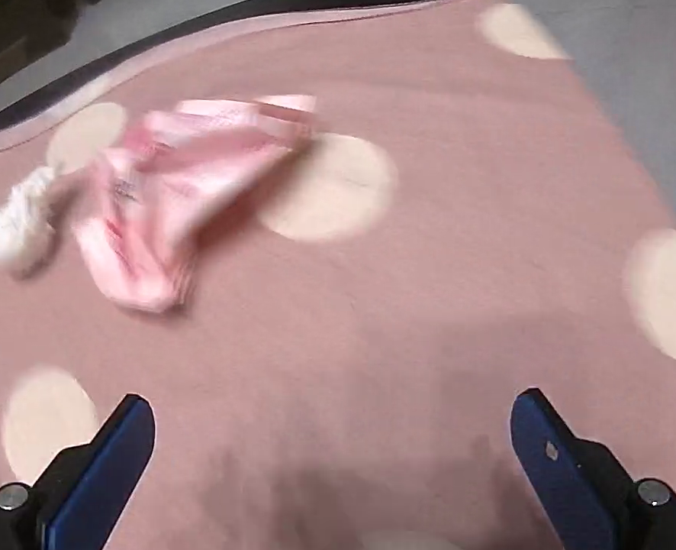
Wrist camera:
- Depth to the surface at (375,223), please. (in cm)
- Maybe 22.1 centimeters.
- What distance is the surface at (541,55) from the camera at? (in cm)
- The surface at (541,55) sits about 25.9 centimeters away.
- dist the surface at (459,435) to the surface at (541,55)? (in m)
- Straight line: 0.236 meters.
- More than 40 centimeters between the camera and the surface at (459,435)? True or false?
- False
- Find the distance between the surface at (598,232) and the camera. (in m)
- Maybe 0.199 meters.
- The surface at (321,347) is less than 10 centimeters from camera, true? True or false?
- False
